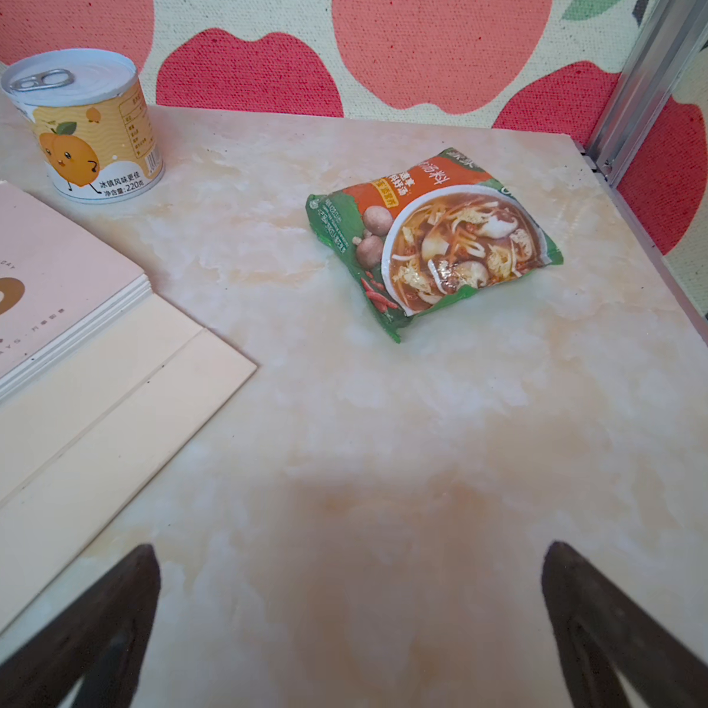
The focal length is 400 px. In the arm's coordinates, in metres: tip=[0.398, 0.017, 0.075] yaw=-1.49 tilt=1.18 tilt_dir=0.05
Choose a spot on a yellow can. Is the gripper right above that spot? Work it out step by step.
Yellow can: pixel (75, 92)
Where the gripper would land: (336, 617)
Offset right in the image ≈ -0.166 m
Offset up in the image ≈ 0.233 m
Image right, in the arm's axes = (cos(yaw), sin(yaw)) = (cos(-1.49), sin(-1.49)) = (0.081, -0.997)
Image up, in the arm's axes = (-sin(yaw), cos(yaw)) = (0.997, 0.081)
Move = offset right × image right + offset up × image up = -0.166 × (0.081, -0.997) + 0.233 × (0.997, 0.081) = (0.219, 0.184) m
Goal = tip + move = (0.398, 0.017) + (0.219, 0.184) = (0.617, 0.201) m
Length of the move = √(0.219² + 0.184²) = 0.286 m
Lined up (within 0.02 m)? 0.286 ≥ 0.02, so no
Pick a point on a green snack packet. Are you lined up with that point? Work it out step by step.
Green snack packet: pixel (433, 234)
Where the gripper would land: (336, 617)
Offset right in the image ≈ 0.045 m
Offset up in the image ≈ 0.157 m
Image right, in the arm's axes = (cos(yaw), sin(yaw)) = (cos(-1.49), sin(-1.49)) = (0.081, -0.997)
Image up, in the arm's axes = (-sin(yaw), cos(yaw)) = (0.997, 0.081)
Move = offset right × image right + offset up × image up = 0.045 × (0.081, -0.997) + 0.157 × (0.997, 0.081) = (0.160, -0.032) m
Goal = tip + move = (0.398, 0.017) + (0.160, -0.032) = (0.558, -0.015) m
Length of the move = √(0.160² + (-0.032)²) = 0.163 m
Lined up (within 0.02 m)? 0.163 ≥ 0.02, so no
